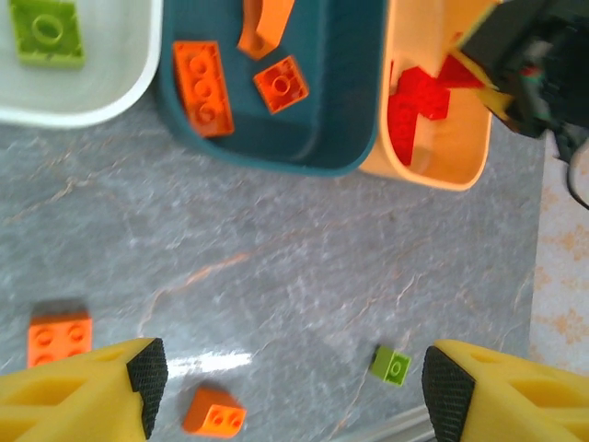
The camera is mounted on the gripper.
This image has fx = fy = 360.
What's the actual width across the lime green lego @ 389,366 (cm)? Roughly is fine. Approx. 4 centimetres.
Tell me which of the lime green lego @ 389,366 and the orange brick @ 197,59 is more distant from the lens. The lime green lego.
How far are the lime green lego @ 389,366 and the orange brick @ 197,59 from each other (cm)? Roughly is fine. Approx. 34 centimetres.
